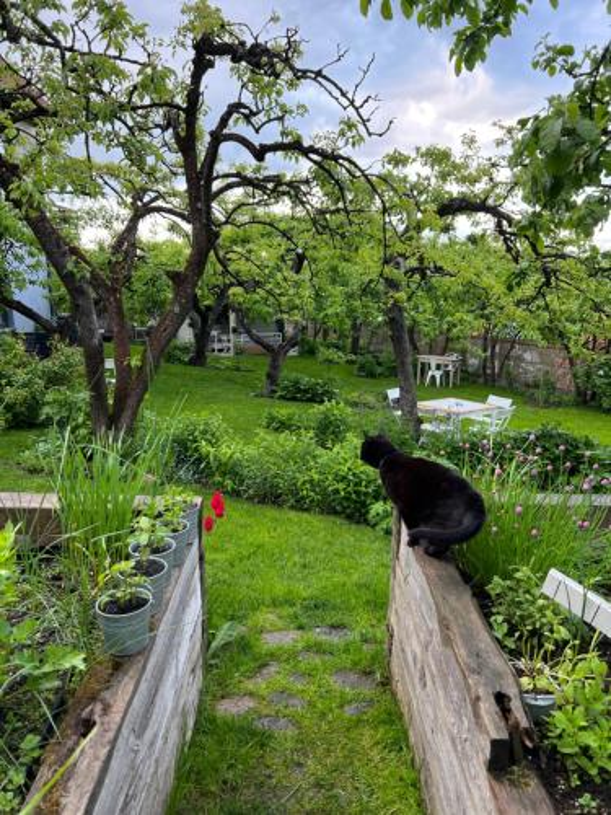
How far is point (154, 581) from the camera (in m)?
1.768
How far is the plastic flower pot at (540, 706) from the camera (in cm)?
146.2
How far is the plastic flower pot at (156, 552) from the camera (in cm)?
191.6
